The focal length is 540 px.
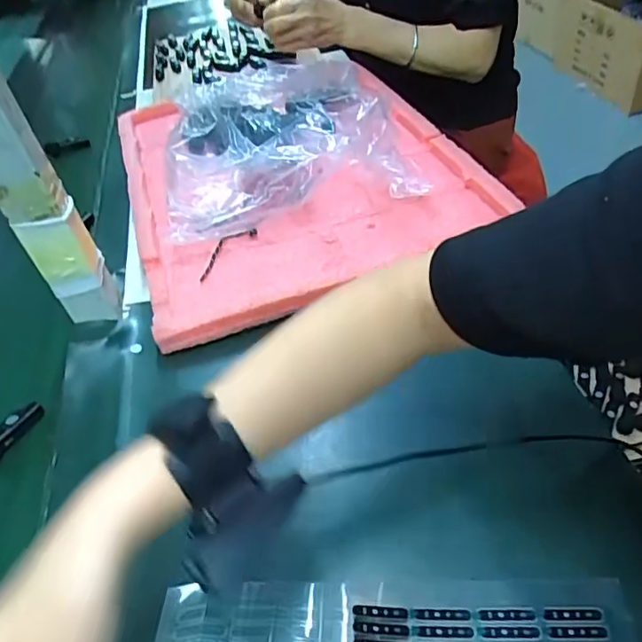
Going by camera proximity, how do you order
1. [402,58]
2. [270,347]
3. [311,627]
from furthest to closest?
[402,58] > [311,627] > [270,347]

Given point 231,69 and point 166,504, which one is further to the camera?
point 231,69

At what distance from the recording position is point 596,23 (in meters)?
2.028

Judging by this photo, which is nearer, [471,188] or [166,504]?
[166,504]

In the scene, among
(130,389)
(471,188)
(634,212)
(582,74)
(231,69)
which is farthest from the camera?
(582,74)

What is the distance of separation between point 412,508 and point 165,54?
1.021 metres

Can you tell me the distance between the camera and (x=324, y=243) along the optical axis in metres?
0.562

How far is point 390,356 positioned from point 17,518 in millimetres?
297

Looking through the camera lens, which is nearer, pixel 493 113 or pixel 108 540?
pixel 108 540

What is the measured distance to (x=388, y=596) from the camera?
328 millimetres

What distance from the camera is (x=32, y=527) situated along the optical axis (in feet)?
1.259

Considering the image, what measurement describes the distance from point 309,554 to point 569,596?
15.6 centimetres

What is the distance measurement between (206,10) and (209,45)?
7.56 inches

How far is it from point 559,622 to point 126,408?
0.355 metres

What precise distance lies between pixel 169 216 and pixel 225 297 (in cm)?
15.7

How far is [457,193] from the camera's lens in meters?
0.599

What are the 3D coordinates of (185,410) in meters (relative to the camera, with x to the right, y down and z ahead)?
(-0.064, 0.042, 0.255)

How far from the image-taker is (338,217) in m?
0.586

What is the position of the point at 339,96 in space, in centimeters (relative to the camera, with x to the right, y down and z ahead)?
(2.5, -30.5, 73.6)

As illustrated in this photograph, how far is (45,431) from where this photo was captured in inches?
17.71

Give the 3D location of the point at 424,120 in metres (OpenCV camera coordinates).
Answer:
(0.129, -0.250, 0.676)

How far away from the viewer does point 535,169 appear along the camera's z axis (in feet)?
3.681

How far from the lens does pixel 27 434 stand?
0.448 meters
